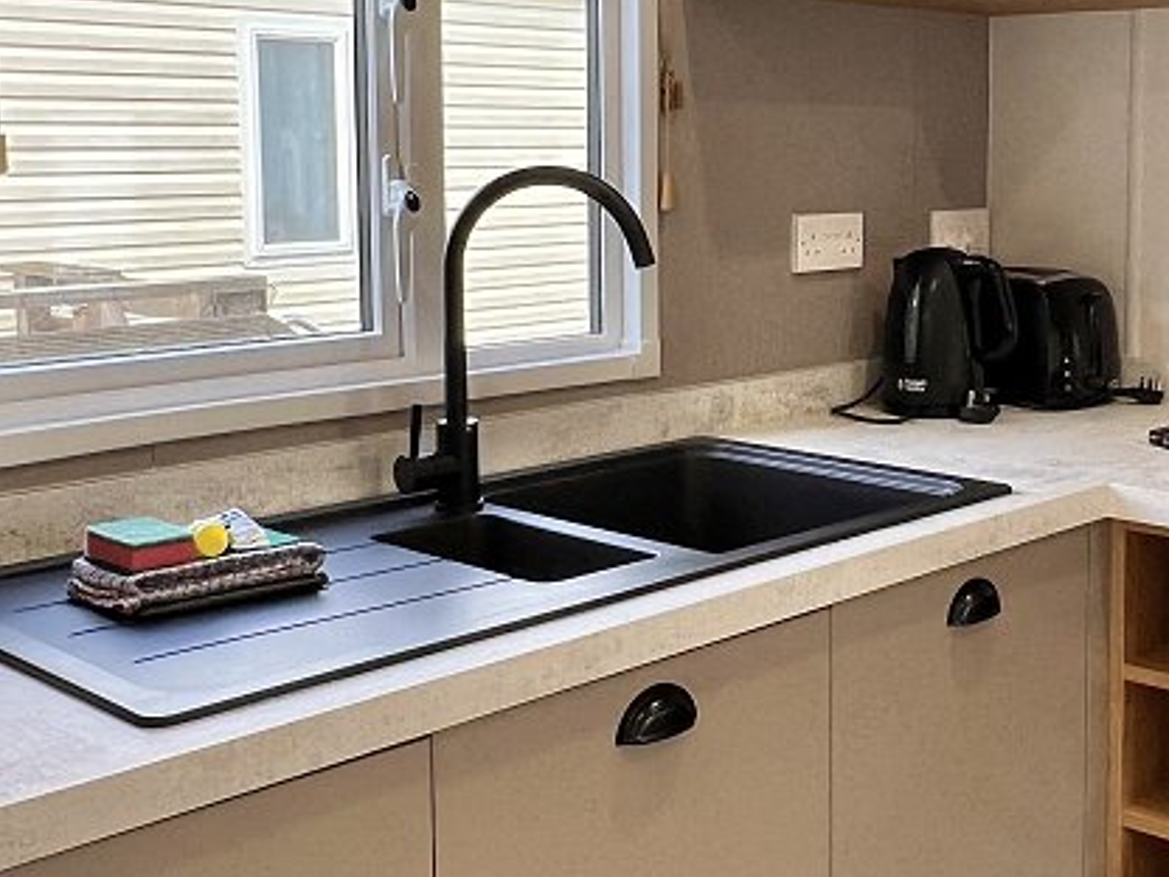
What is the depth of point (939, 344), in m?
2.697
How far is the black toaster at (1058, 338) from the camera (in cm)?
276.2
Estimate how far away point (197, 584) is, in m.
1.613
